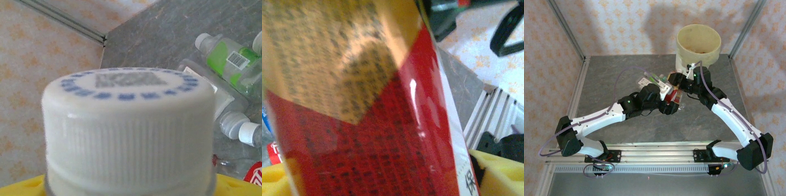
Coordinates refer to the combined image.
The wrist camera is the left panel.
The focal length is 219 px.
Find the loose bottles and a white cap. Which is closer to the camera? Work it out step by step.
Loose bottles: at (243, 67), depth ≈ 30.6 cm
White cap: at (128, 137), depth ≈ 5.0 cm
Comparison: 5.0 < 30.6
Closer to the camera: white cap
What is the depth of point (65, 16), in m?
0.786
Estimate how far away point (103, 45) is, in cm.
89.3
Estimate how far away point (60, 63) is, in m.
0.790
